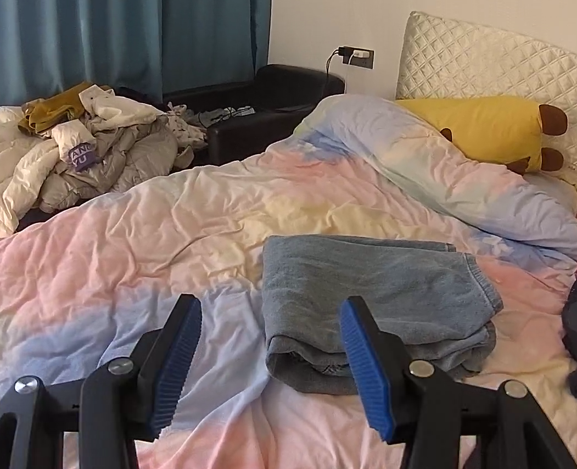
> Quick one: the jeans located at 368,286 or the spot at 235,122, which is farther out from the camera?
The spot at 235,122 is the more distant one.
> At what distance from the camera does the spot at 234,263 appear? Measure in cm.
Its depth is about 55.2 cm.
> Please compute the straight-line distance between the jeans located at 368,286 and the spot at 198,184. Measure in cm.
That's roughly 43.5 cm.
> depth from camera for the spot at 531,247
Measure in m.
About 0.575 m from the camera.
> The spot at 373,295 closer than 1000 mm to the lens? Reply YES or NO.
YES
